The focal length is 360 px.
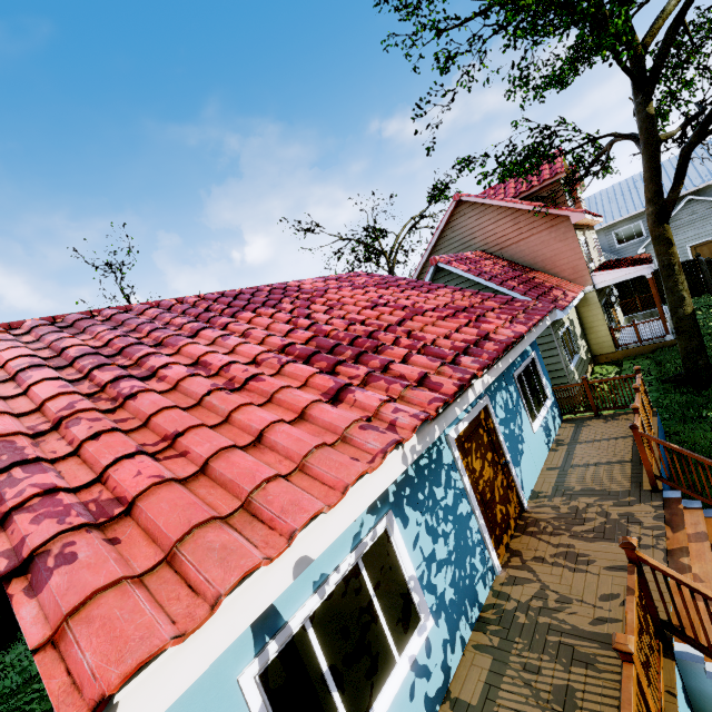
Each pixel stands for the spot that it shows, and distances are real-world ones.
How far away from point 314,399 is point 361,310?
398 cm

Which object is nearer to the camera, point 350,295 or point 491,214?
point 350,295

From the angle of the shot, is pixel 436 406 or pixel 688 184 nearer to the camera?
pixel 436 406

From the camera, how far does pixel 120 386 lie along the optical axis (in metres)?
3.89

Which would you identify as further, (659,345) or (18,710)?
(659,345)

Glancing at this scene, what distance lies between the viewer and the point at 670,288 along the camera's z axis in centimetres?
1013

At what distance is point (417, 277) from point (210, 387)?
17.4m

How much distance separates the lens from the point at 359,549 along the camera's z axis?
3527mm

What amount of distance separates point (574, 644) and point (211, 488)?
433 cm

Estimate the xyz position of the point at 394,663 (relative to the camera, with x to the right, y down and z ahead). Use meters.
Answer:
(0.38, 3.08, 3.56)

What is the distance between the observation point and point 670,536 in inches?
193

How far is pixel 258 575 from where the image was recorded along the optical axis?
215 cm

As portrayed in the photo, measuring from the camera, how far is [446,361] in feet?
17.6

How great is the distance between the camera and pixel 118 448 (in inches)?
114

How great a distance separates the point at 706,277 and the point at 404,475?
79.8ft

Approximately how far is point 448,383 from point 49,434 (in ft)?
13.6

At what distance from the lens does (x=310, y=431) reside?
3504mm

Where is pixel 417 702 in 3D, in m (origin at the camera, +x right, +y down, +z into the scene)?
(0.63, 3.53, 3.63)

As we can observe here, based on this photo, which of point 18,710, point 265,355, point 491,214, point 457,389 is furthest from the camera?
point 491,214

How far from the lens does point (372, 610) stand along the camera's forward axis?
11.6 feet

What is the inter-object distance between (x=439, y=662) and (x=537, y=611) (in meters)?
1.46

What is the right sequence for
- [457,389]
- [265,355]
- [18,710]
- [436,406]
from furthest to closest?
[18,710], [265,355], [457,389], [436,406]

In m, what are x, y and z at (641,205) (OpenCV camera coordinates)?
(22.67, -11.98, 28.28)
